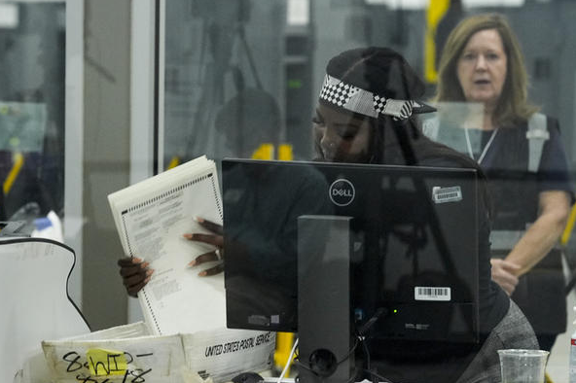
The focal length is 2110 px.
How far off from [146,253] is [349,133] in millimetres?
640

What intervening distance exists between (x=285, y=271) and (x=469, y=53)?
11.1ft

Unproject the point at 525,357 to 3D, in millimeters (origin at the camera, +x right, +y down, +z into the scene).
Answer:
(426, 297, 3786)

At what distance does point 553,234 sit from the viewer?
738 cm

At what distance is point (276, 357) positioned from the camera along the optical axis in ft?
18.8

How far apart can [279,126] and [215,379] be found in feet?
10.0

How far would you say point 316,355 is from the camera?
394 centimetres

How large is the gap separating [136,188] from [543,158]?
310 centimetres

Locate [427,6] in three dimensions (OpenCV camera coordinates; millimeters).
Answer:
(487, -647, 7381)

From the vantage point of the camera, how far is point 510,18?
24.3 feet

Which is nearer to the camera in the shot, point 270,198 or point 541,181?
point 270,198

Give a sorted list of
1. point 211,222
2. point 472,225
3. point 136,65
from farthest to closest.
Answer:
point 136,65
point 211,222
point 472,225

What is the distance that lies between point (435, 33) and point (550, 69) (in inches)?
16.8

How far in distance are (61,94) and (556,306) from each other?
1872 mm

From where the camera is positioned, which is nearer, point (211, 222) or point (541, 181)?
point (211, 222)

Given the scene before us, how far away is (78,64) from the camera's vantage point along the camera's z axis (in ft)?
21.6

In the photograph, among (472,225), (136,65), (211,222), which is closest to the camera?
(472,225)

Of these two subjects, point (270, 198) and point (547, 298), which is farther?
point (547, 298)

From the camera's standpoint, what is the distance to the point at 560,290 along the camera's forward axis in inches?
290

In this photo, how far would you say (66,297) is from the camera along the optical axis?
15.6 feet

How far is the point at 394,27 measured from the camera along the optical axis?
739 cm

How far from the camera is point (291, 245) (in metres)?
4.02

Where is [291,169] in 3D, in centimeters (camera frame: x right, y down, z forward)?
(1, -4, 405)
